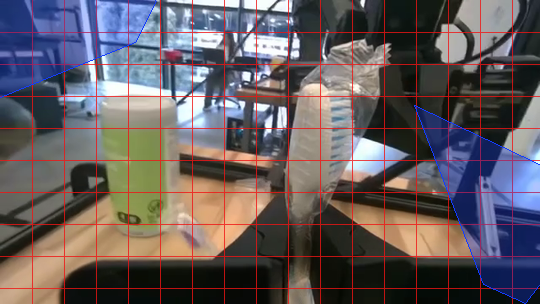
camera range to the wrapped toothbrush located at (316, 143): 0.07 m
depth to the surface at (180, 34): 4.33 m
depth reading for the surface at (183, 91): 4.34 m
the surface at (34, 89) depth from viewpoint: 2.86 m
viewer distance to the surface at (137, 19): 4.41 m
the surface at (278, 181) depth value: 0.62 m
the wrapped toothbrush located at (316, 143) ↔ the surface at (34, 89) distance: 3.82 m
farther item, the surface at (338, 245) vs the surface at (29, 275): the surface at (29, 275)
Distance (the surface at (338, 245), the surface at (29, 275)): 0.46 m
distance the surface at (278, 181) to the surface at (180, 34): 4.45 m
